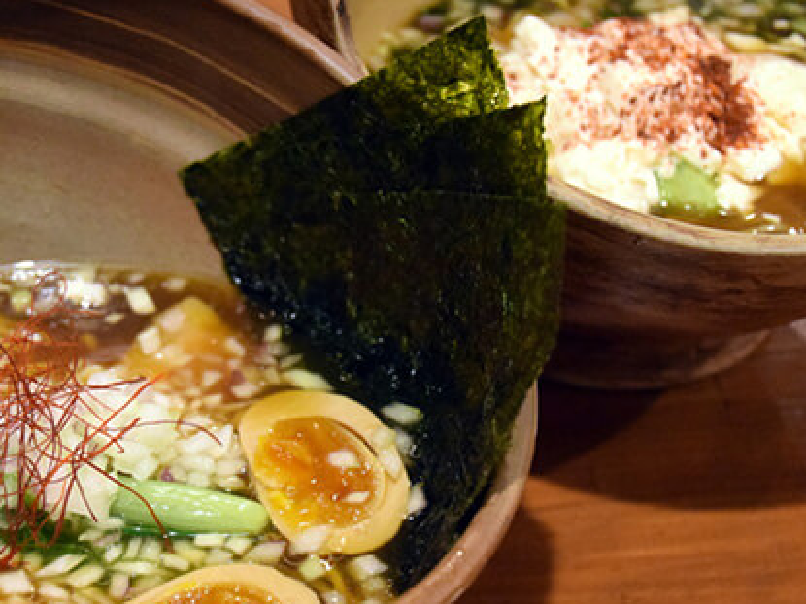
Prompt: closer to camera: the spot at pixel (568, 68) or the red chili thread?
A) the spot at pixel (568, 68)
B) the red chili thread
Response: B

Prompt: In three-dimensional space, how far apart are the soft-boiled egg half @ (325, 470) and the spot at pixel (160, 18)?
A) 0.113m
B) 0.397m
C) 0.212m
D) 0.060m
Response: A

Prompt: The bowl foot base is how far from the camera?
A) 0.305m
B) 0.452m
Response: B

